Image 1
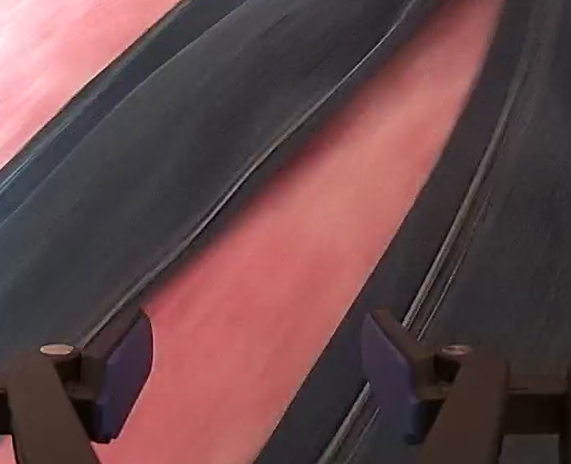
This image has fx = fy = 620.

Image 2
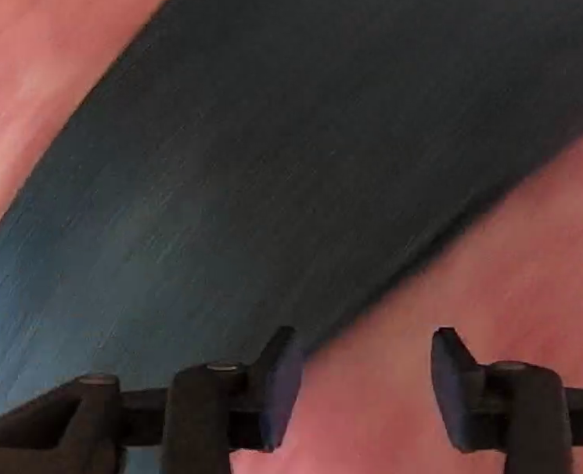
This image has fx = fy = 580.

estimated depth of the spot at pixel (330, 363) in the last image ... 239mm
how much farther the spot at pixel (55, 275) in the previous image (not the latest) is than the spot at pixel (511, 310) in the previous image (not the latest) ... 103mm
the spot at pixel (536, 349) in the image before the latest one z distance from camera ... 190mm
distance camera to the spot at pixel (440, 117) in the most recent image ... 229mm
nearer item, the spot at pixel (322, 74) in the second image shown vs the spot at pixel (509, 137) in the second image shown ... the spot at pixel (509, 137) in the second image shown
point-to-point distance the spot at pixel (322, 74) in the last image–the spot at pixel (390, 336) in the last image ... 117mm
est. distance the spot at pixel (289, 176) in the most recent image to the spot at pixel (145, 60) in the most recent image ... 107mm
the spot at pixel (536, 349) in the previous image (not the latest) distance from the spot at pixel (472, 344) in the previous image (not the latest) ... 22mm
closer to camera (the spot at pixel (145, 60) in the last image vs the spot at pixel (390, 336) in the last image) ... the spot at pixel (390, 336) in the last image
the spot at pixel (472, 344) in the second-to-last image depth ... 201mm
